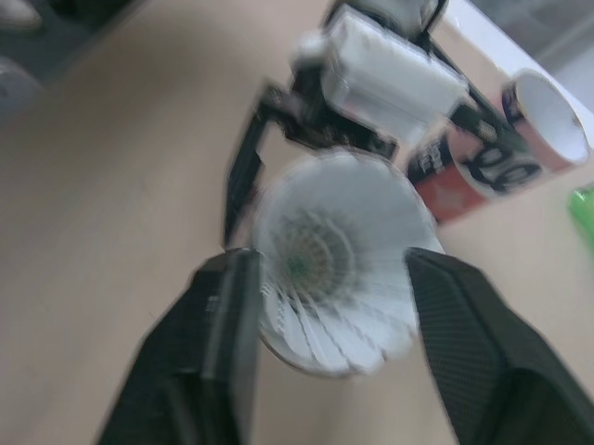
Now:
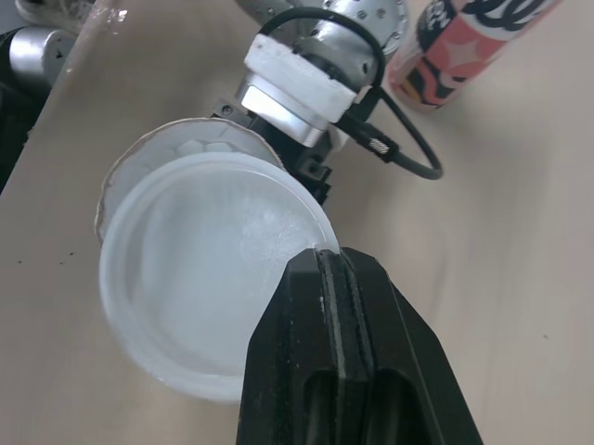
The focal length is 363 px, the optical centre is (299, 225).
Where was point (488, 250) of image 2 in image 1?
hidden
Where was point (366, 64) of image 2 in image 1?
moved
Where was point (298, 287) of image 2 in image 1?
on the gripper
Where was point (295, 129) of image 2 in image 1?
moved
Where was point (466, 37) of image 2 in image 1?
[455, 185]
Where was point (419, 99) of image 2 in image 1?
hidden
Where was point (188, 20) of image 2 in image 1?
[179, 96]
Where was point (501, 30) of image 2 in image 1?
[488, 187]
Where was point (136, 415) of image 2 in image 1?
out of view
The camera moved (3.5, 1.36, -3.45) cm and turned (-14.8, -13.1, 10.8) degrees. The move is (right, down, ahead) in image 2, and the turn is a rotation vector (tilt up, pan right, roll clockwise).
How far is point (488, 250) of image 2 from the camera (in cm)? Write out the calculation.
Match in image 1: hidden, so can't triangulate
Estimated depth ≈ 29.4 cm
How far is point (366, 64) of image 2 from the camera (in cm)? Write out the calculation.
Match in image 1: it moved, so can't triangulate
Estimated depth ≈ 19.9 cm
